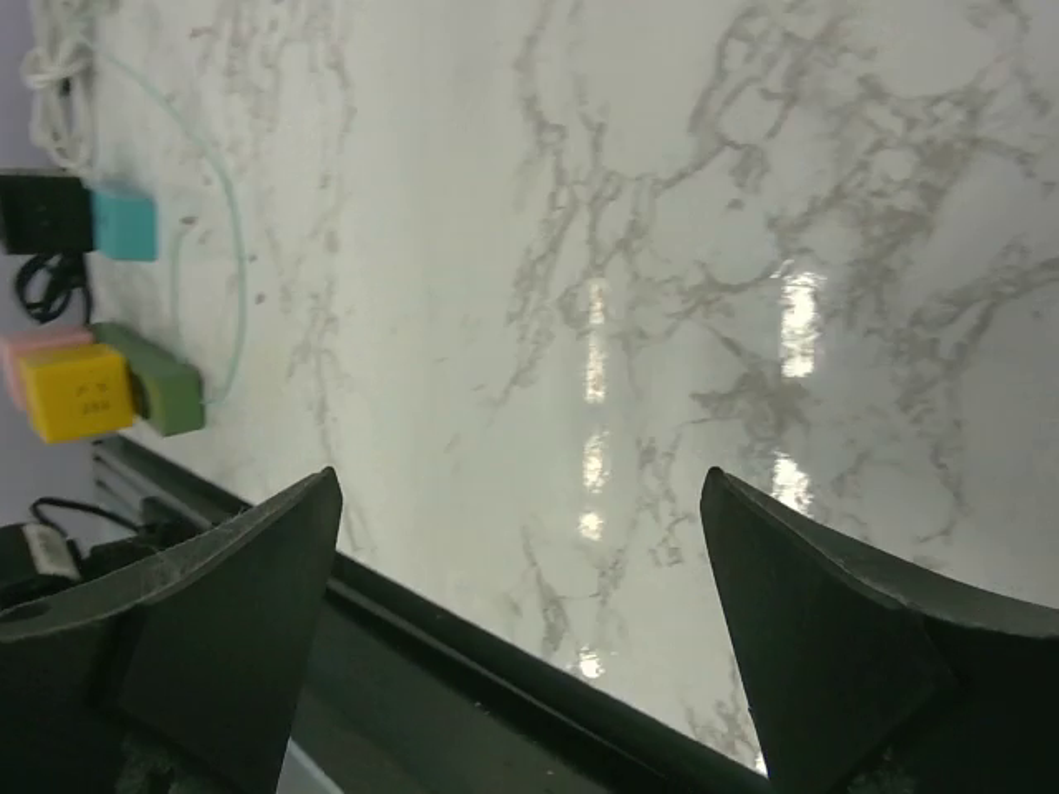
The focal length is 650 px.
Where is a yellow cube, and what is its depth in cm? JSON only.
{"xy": [78, 389], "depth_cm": 47.4}
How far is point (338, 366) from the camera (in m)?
0.34
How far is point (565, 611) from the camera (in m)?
0.24
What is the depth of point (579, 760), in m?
0.25
